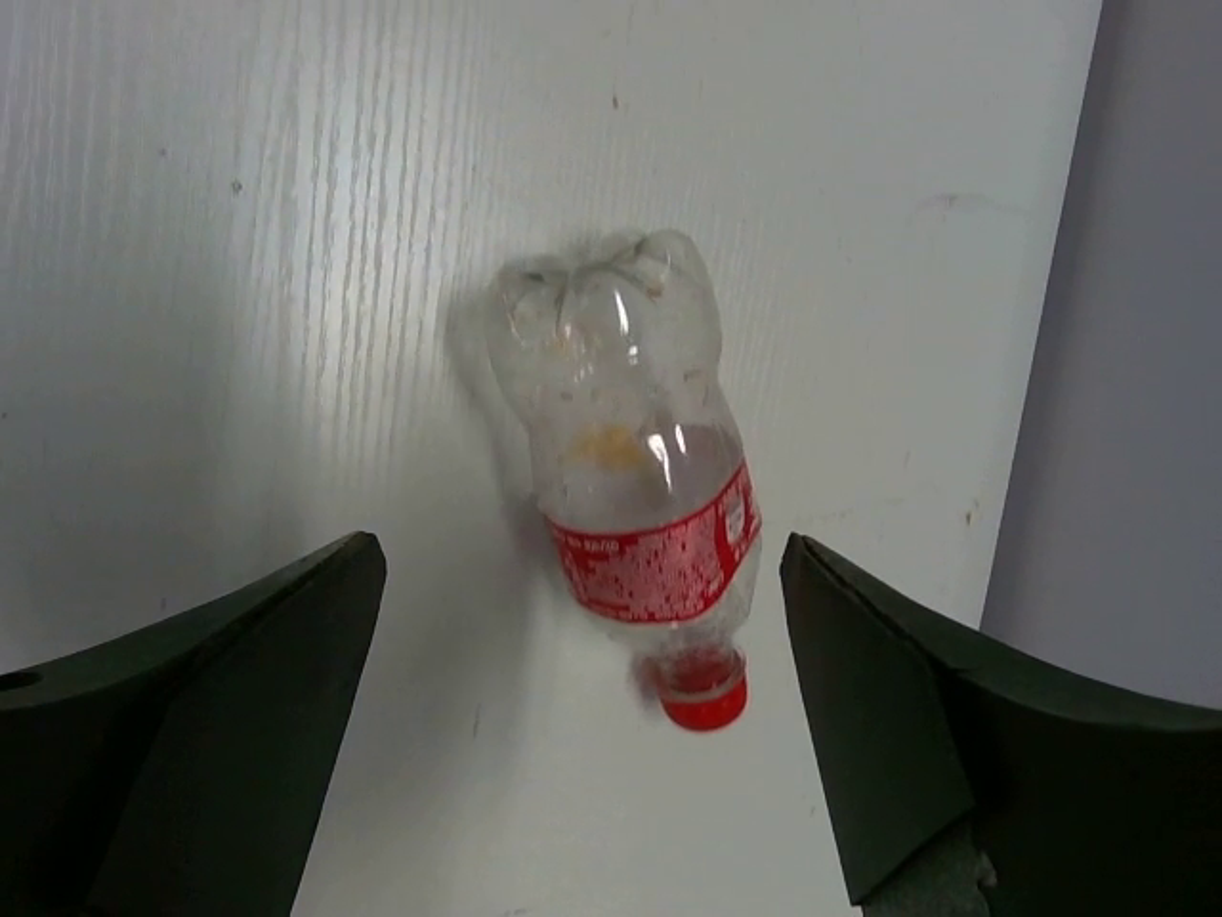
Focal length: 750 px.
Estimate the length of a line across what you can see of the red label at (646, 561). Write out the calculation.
True size ≈ 5.8 cm
Opposite edges: (570, 584), (759, 529)
Size in pixels = √((759 - 570)² + (584 - 529)²) = 197 px
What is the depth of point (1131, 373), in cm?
29.7
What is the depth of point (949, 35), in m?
0.275
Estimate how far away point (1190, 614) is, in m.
0.274
